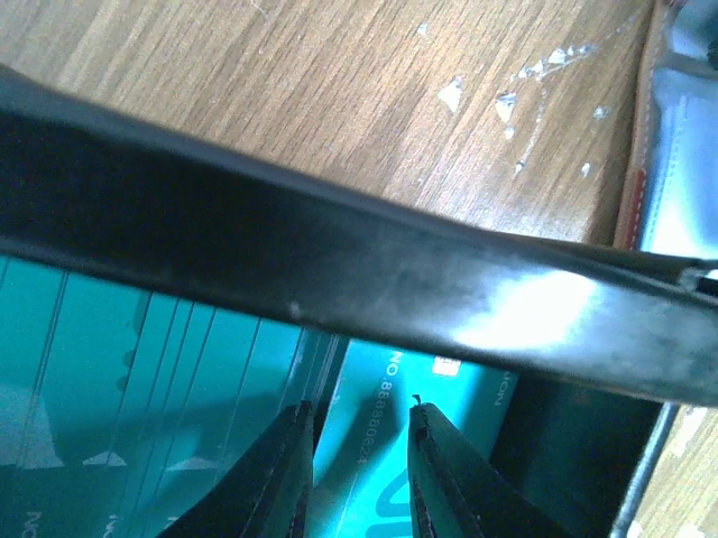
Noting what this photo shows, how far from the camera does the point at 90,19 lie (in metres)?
0.089

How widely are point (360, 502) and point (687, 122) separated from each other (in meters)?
0.131

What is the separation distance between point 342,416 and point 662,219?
0.101m

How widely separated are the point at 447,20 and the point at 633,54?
0.055m

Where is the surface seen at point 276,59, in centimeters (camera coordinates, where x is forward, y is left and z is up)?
(9.8, 1.8, 4.8)

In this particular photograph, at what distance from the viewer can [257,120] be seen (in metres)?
0.100

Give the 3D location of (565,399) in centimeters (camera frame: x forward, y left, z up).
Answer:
(9.8, -4.7, -2.8)

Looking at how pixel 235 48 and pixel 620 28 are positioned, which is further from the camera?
pixel 620 28

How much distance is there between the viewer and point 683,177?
11.8 centimetres

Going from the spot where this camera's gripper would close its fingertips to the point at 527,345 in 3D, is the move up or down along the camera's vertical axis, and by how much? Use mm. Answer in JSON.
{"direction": "up", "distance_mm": 27}

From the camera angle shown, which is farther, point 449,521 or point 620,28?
point 620,28

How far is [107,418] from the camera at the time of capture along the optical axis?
0.092 metres

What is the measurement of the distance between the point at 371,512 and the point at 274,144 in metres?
0.094

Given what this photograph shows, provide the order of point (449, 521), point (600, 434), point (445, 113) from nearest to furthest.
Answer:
point (449, 521), point (600, 434), point (445, 113)

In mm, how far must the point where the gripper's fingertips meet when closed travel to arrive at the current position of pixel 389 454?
18

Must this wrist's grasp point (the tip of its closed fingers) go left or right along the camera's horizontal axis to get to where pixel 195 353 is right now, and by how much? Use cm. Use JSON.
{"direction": "left", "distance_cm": 3.5}

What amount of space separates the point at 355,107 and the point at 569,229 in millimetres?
69

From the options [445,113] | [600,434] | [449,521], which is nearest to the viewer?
[449,521]

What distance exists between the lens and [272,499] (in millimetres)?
61

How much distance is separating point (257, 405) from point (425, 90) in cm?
8.5

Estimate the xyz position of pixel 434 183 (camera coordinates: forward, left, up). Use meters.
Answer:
(0.112, -0.020, 0.023)

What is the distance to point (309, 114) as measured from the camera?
0.102 metres

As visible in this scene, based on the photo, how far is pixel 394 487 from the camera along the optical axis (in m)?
0.110

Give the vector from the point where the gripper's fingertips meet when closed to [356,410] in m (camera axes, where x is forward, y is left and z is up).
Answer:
(0.006, 0.001, 0.002)

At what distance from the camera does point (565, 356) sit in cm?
4.7

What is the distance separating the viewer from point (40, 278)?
0.084 metres
